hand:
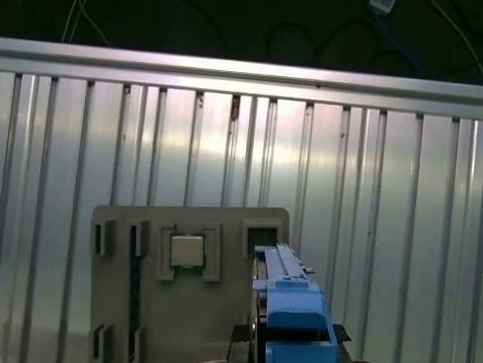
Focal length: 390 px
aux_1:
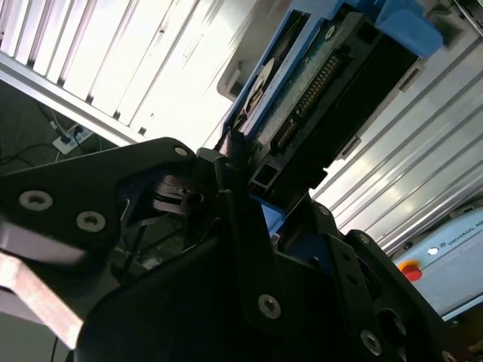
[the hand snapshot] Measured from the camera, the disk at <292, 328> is 12 centimeters away.
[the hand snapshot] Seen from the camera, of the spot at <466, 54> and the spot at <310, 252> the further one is the spot at <466, 54>.
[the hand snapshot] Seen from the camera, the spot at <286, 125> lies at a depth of 42 centimeters.
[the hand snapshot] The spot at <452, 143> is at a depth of 42 centimeters.
